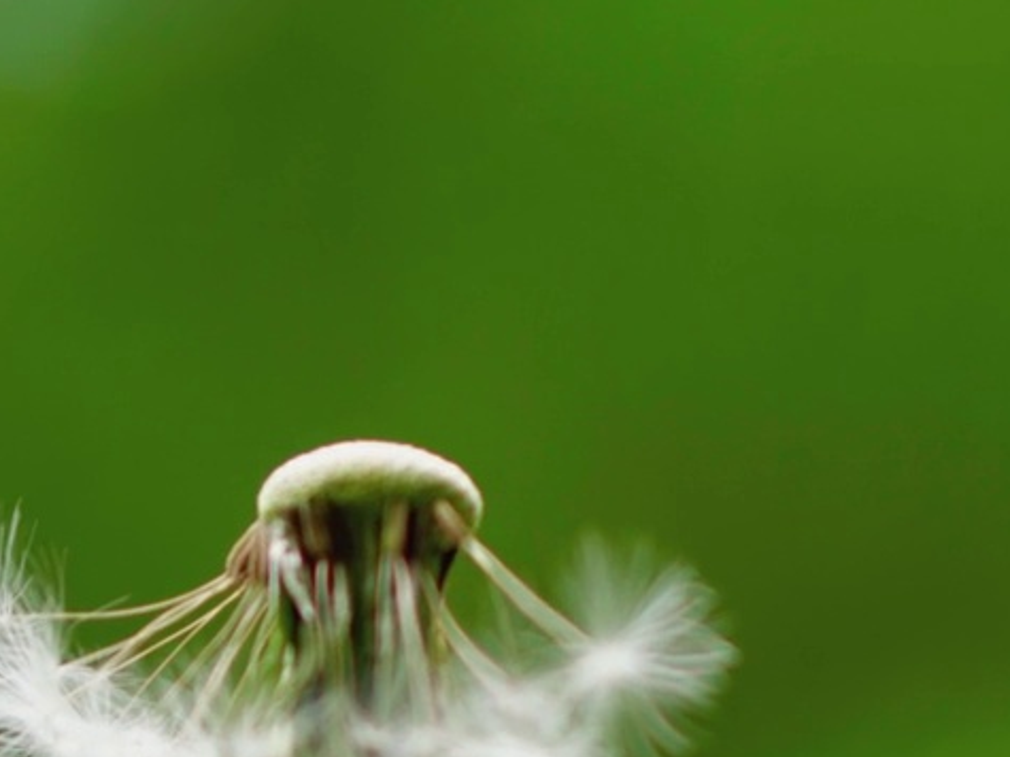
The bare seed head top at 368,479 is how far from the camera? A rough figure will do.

~5 inches.

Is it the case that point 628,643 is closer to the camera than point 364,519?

No.

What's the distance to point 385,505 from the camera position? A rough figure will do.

~5 inches.

